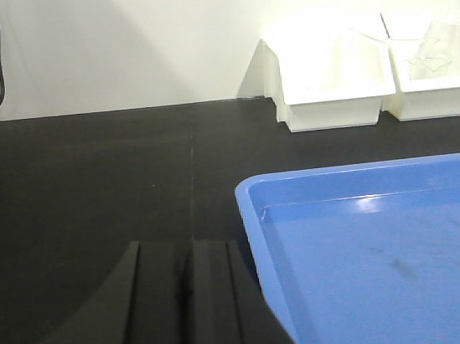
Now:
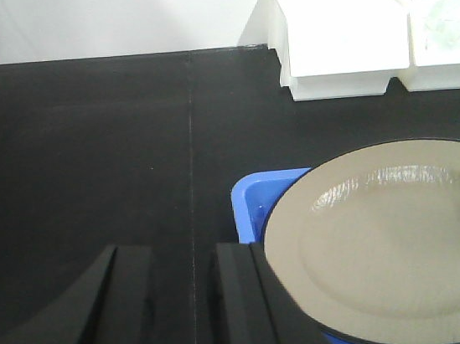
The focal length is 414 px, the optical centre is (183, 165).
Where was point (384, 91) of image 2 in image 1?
[376, 121]
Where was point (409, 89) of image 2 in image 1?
[400, 119]
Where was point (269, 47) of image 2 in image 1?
[265, 96]
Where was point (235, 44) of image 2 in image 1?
[235, 97]
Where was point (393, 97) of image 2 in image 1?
[386, 126]
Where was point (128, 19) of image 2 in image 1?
[135, 75]
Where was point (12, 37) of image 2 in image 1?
[29, 93]
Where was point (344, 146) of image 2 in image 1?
[341, 162]
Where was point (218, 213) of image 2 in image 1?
[218, 215]
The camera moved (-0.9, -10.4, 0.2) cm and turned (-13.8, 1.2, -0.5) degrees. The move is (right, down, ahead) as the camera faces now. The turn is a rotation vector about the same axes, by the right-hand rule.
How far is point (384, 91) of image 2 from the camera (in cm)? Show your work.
Match in image 1: (376, 121)
Lens distortion: small
Corrected for the turn = (376, 121) rotated by (13.8, -1.2, 0.5) degrees = (377, 18)
Parallax in y = 18 - 91 = -73 px
Pixels from centre = 18 - 165 = -147 px
Depth = (focal length * move down - pixels from centre * move ahead) / parallax = (414 * (-10.4) - (-147) * 0.2) / (-73) = (-4305.6 - (-29.4)) / (-73) = -4276.2 / (-73) = 58.6 cm
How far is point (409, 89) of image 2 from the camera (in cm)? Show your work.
Match in image 1: (400, 119)
Lens distortion: small
Corrected for the turn = (400, 119) rotated by (13.8, -1.2, 0.5) degrees = (402, 16)
Parallax in y = 16 - 89 = -73 px
Pixels from centre = 16 - 165 = -149 px
Depth = (focal length * move down - pixels from centre * move ahead) / parallax = (414 * (-10.4) - (-149) * 0.2) / (-73) = (-4305.6 - (-29.8)) / (-73) = -4275.8 / (-73) = 58.6 cm
